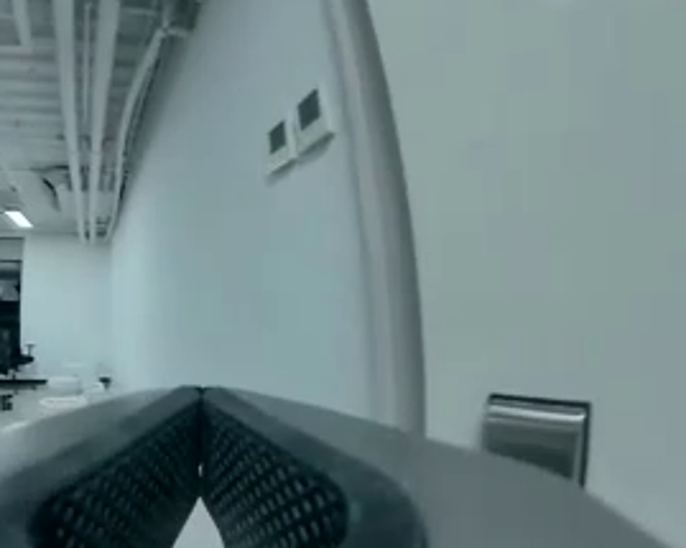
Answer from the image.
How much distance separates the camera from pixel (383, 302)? I'd estimate 433 millimeters.
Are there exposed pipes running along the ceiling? Yes, exposed pipes run along the ceiling at the upper left.
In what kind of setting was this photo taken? The photo was taken indoors, in a room with plain, pale walls.
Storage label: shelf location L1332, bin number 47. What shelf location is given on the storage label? The shelf location given is L1332.
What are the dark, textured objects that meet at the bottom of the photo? Gripper fingers
